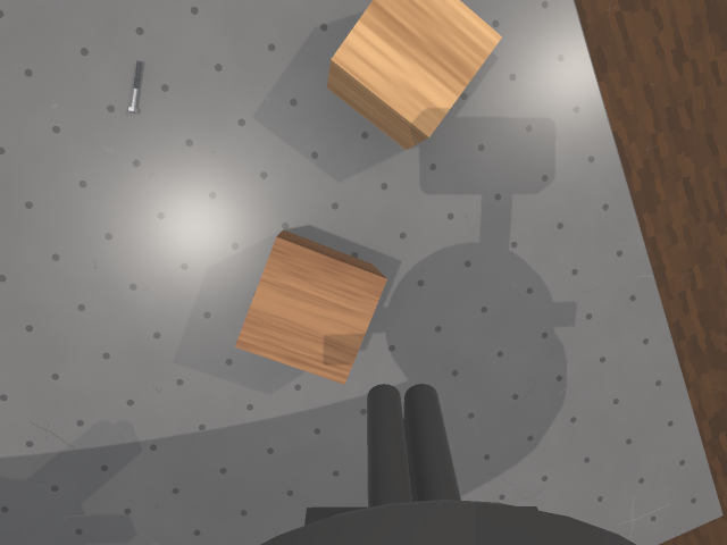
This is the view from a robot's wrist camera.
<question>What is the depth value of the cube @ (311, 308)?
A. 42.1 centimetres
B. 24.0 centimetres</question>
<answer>B.</answer>
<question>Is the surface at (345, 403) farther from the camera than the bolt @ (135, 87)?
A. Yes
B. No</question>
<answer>A.</answer>
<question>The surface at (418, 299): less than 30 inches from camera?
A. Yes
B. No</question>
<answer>A.</answer>
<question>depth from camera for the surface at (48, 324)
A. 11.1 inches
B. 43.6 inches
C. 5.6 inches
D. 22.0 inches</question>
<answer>A.</answer>
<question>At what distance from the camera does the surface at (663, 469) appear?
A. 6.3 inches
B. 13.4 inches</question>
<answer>B.</answer>
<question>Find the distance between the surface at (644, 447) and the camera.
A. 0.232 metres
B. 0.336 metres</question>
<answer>B.</answer>
